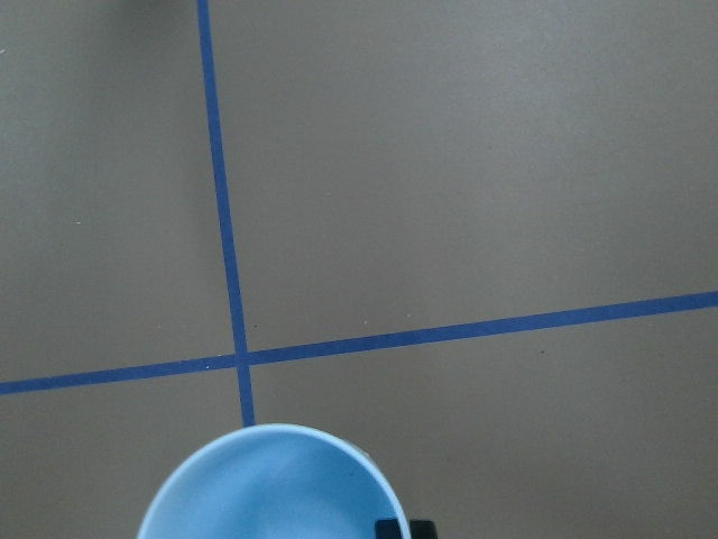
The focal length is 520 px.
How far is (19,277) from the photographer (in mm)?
439

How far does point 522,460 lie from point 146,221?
338mm

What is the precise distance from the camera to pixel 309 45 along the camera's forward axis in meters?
0.409

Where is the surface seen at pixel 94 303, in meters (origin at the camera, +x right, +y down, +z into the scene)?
(-0.217, 0.029, 0.423)

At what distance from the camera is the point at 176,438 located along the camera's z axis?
1.309 feet

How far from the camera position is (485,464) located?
0.355 metres

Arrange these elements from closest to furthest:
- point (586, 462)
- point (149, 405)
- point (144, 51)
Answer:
point (586, 462) → point (149, 405) → point (144, 51)

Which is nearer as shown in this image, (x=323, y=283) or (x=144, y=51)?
(x=323, y=283)

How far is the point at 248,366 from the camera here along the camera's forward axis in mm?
394

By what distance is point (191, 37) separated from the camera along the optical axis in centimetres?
43.0

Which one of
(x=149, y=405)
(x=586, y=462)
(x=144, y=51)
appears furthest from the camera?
(x=144, y=51)

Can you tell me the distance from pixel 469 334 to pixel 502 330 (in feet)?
0.073

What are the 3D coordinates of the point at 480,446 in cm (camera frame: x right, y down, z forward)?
(8.4, 12.3, 35.6)

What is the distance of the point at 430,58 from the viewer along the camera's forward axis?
0.389 meters

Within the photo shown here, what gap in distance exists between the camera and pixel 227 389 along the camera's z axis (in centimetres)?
39.5

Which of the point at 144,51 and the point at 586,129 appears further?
the point at 144,51

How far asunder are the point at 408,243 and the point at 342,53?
0.521 feet

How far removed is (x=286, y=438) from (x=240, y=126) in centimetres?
28.0

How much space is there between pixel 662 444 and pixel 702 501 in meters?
0.041

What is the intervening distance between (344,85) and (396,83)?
0.132 feet

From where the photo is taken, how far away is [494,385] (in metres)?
0.358

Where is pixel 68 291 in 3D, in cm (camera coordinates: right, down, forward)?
(-24.1, 2.0, 42.9)

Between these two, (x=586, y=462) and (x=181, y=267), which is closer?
(x=586, y=462)
